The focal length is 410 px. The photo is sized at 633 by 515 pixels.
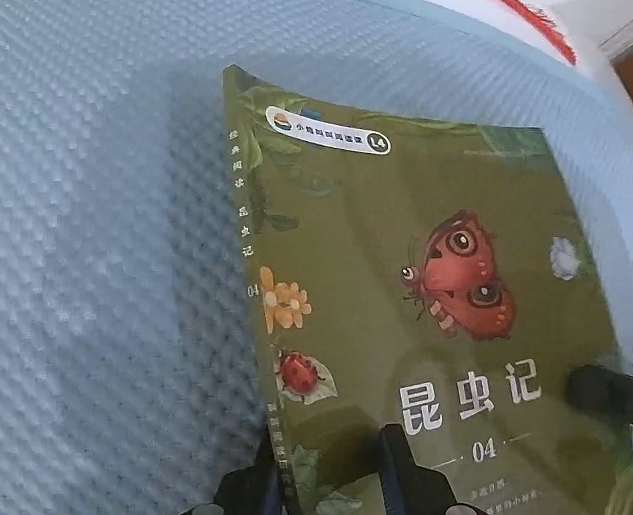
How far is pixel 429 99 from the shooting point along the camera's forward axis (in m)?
0.204

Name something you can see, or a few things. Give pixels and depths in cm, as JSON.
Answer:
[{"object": "pale blue textured mat", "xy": [29, 286], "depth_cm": 10.8}, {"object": "green paperback book", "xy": [436, 354], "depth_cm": 14.1}]

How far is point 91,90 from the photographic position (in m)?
0.139

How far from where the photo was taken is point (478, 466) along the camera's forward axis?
0.131 m

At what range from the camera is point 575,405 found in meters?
0.152

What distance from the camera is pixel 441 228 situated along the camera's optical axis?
0.161 metres

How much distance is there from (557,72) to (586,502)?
0.343m

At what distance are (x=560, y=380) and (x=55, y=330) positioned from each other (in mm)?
200

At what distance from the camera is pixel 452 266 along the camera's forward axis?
6.16 inches

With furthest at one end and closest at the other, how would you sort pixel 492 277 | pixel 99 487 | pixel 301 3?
pixel 301 3
pixel 492 277
pixel 99 487

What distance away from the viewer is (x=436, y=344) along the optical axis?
5.62 inches

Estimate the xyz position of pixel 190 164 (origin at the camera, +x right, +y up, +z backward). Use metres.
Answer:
(-0.045, 0.035, -0.142)

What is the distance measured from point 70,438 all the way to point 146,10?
0.189 meters

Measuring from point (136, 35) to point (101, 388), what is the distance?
0.151 metres

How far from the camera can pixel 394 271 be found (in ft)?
0.481

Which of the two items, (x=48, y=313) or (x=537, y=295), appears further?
(x=537, y=295)

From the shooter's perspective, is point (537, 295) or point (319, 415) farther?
point (537, 295)

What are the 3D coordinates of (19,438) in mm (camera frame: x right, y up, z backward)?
(-90, -49, -90)
